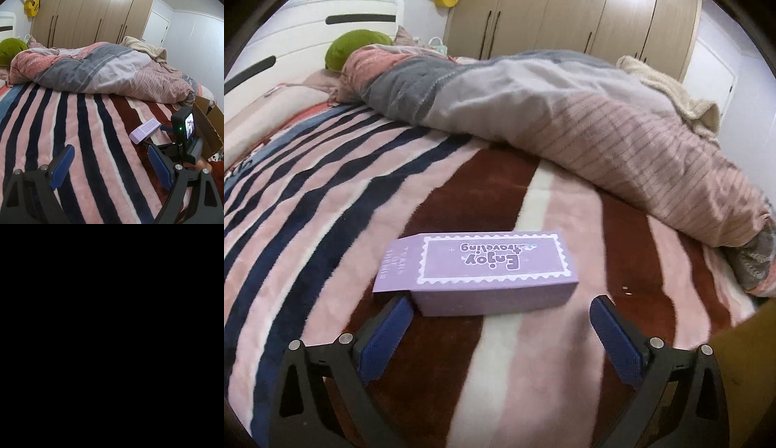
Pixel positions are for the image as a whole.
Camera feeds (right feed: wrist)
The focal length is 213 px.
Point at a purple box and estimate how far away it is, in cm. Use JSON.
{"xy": [478, 266], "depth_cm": 10.5}
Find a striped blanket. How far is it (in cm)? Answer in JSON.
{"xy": [327, 207], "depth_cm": 14.7}
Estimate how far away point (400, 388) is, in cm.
7.9
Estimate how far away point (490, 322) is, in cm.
11.1
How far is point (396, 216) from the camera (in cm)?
15.0
